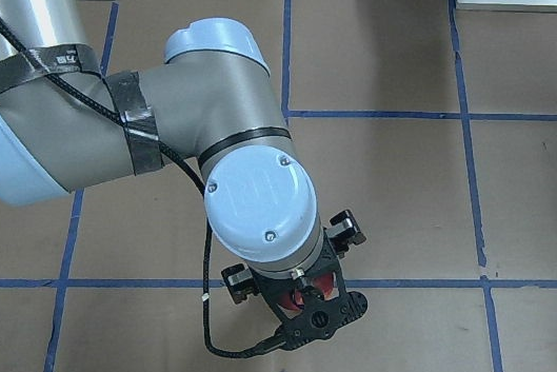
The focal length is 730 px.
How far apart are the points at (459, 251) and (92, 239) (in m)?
0.44
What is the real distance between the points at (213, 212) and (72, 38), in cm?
17.1
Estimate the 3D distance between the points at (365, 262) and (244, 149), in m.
0.38
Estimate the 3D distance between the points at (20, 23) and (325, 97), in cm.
50.9
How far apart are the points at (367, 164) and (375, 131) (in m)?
0.05
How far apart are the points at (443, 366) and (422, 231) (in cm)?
16.5
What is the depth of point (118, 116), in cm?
53.0
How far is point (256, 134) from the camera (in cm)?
54.3
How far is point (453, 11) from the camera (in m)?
1.07
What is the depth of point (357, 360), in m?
0.81
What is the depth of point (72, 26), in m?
0.54
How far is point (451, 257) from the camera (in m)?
0.88
